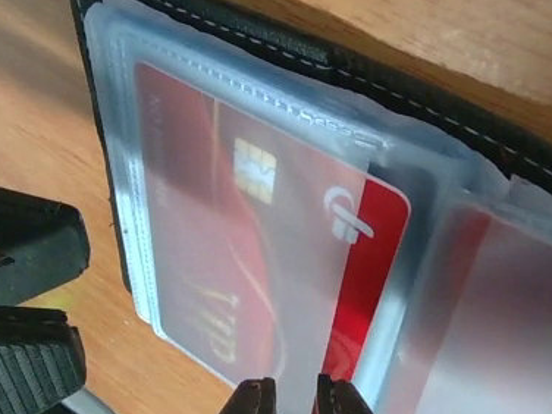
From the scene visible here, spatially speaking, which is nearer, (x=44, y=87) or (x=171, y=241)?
(x=171, y=241)

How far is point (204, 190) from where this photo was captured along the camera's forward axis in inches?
4.26

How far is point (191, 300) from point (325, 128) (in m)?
0.069

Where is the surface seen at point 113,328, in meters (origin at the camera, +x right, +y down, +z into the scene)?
(-0.060, 0.045, 0.215)

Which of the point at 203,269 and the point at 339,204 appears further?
the point at 203,269

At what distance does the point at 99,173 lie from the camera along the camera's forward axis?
0.155 metres

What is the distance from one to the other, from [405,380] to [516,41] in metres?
0.062

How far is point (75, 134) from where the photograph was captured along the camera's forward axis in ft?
0.494

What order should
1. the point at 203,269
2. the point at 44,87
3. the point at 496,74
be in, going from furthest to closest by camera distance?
1. the point at 44,87
2. the point at 203,269
3. the point at 496,74

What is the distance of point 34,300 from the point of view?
0.256 m

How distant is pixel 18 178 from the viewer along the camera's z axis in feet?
0.626

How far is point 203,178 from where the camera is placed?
10.6cm

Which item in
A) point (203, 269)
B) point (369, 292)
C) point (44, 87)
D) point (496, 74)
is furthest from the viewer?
point (44, 87)

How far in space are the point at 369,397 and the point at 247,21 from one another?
75mm

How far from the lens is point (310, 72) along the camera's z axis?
85mm

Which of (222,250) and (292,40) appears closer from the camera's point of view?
(292,40)

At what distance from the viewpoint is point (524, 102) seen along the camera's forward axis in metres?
0.073

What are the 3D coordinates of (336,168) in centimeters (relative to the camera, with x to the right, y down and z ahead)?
(0.9, -0.6, 8.5)

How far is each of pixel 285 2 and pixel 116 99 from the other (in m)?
0.040

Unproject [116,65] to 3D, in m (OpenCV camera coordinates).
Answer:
(-0.028, -0.025, 0.104)

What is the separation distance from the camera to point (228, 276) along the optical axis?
12.1 centimetres

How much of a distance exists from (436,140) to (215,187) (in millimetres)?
44
